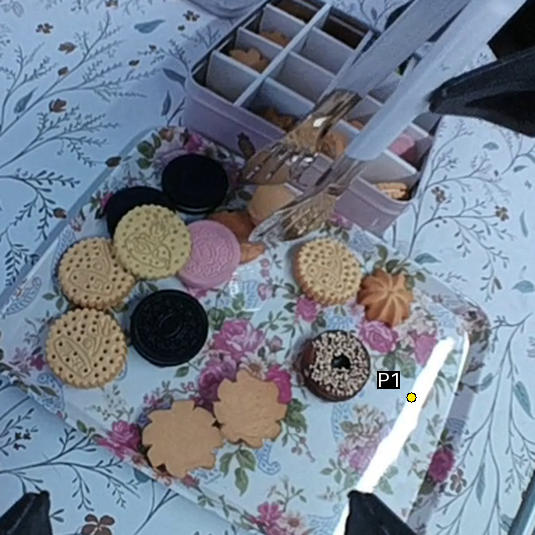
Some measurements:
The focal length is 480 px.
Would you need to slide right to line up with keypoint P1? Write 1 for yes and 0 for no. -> 1
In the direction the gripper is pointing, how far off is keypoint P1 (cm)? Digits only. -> 16.8
